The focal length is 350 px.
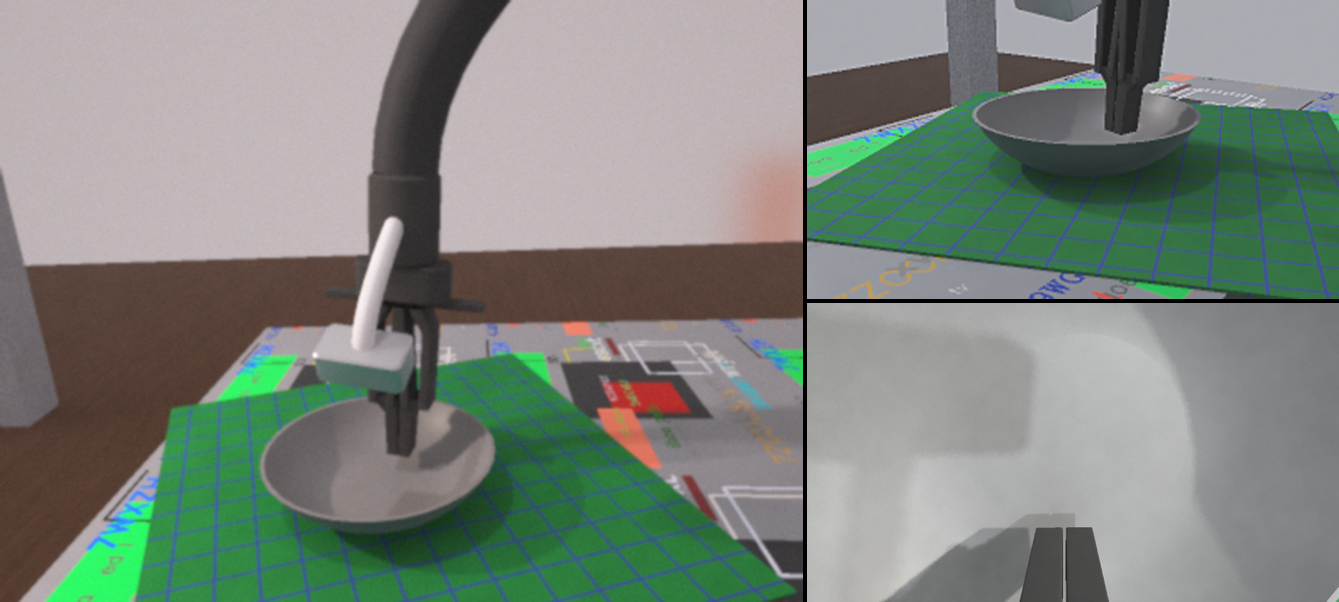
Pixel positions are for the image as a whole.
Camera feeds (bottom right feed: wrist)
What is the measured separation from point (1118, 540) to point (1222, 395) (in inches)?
2.60

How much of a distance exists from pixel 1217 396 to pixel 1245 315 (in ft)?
0.090

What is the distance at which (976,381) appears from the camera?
11.2 centimetres

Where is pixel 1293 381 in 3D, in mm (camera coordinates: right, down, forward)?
(67, -22, 107)

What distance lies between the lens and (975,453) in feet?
0.396

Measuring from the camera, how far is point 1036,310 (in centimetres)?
10.6

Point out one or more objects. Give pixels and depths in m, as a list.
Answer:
- bowl (1073, 441): 0.122 m

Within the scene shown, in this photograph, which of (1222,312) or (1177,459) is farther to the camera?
(1177,459)

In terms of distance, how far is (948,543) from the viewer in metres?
0.124

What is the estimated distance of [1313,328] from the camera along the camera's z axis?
0.096 m

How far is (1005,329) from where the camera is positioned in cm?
10.7

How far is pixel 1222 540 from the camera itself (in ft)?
0.428

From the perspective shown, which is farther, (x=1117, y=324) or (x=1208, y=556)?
(x=1208, y=556)

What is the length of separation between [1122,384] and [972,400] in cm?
5.0

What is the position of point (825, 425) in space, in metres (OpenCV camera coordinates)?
(-0.066, -0.007, 0.094)

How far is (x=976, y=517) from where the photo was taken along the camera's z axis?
0.129 meters

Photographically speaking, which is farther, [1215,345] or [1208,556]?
[1208,556]

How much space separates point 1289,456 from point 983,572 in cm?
11.4
